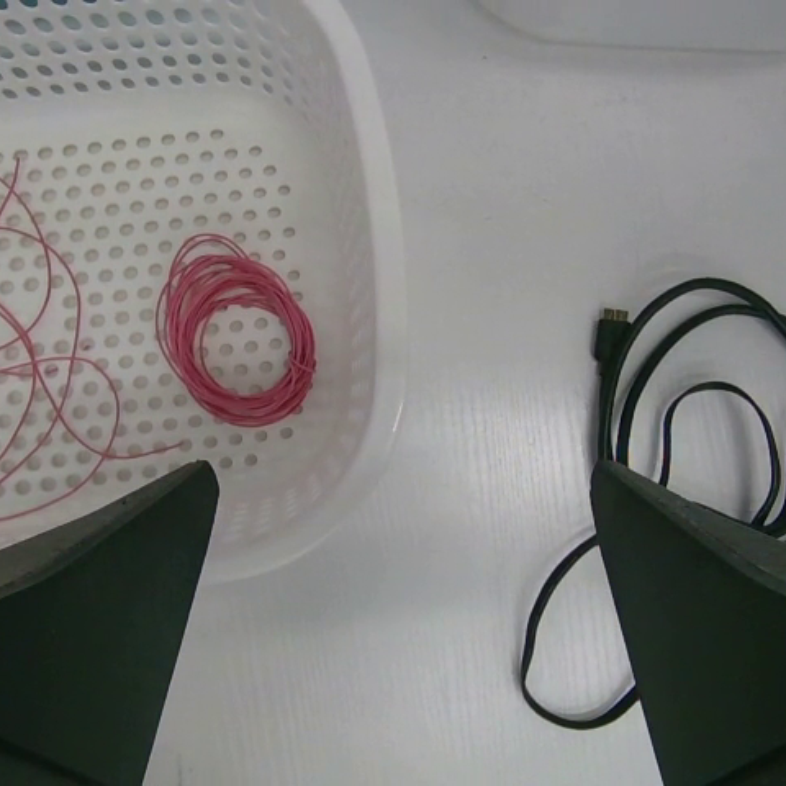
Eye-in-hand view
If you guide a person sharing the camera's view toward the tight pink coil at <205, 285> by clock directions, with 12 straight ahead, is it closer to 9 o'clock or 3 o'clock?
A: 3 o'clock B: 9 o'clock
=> B
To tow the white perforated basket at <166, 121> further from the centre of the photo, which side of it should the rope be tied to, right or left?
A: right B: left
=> B
